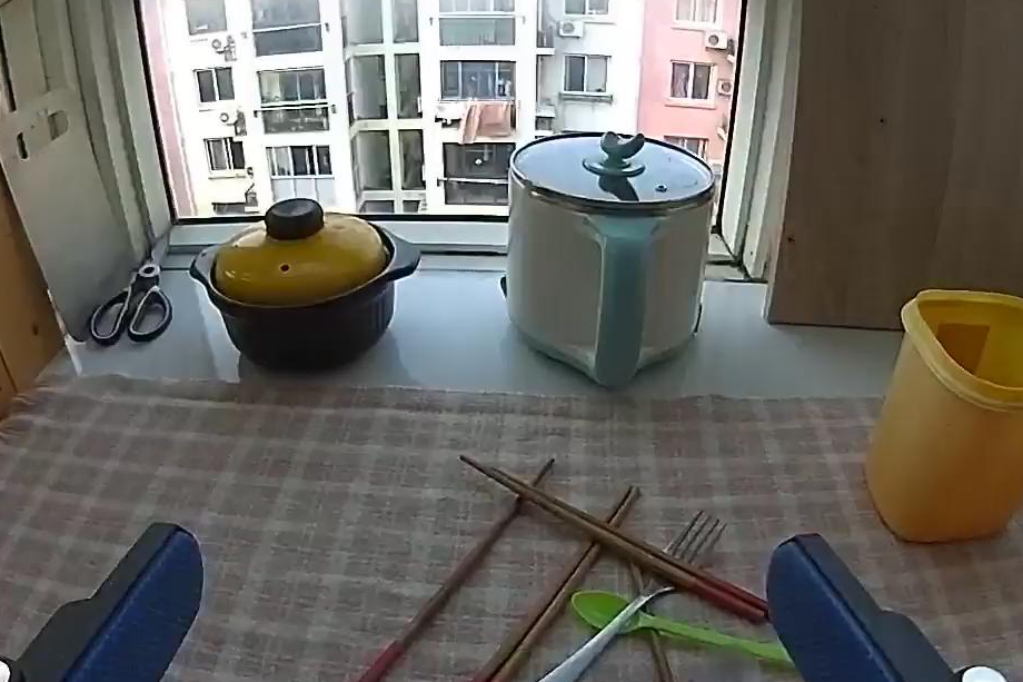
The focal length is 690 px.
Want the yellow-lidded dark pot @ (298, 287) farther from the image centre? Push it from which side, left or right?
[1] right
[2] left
1
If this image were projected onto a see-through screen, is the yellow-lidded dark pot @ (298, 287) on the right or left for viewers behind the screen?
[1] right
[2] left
1
